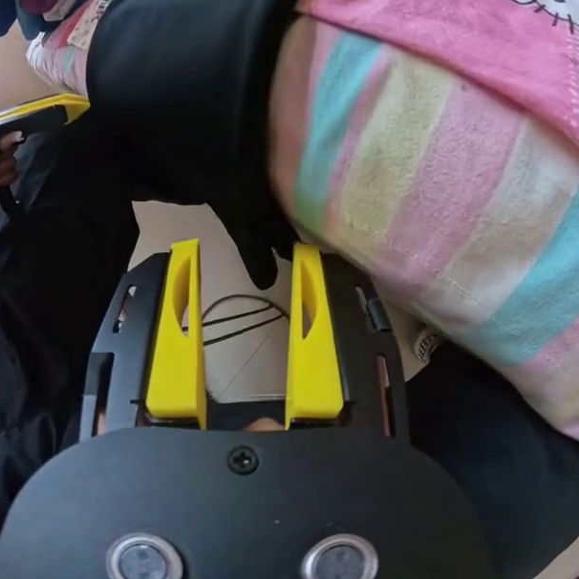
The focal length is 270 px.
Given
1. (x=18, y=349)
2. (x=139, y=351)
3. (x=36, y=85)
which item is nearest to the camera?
(x=139, y=351)

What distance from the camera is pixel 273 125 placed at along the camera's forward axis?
0.345 feet

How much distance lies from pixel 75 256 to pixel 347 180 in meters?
0.33

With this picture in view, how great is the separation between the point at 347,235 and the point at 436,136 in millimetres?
54

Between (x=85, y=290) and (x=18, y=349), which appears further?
(x=85, y=290)

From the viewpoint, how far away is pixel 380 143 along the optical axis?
3.31 inches

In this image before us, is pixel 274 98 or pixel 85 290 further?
pixel 85 290

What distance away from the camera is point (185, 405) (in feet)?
0.20

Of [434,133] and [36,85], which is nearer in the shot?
[434,133]

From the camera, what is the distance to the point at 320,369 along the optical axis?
2.91 inches

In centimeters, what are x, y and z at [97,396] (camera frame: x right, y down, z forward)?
(-5.1, 3.1, 5.9)

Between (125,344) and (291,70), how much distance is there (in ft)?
0.40

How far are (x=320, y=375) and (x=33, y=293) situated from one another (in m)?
0.34

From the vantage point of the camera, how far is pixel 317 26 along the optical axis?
2.99 inches

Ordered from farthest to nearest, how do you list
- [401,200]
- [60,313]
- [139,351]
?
[60,313] → [401,200] → [139,351]

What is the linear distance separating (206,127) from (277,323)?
2.429 feet

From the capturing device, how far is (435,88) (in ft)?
0.22

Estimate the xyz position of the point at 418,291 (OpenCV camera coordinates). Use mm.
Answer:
(55, 2, 110)

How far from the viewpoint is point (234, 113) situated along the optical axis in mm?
104

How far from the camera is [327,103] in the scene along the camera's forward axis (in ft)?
0.28

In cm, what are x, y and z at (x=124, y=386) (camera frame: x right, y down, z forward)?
(-4.3, 2.8, 6.1)

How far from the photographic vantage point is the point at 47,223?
0.23 m

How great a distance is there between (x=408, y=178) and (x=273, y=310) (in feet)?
2.51
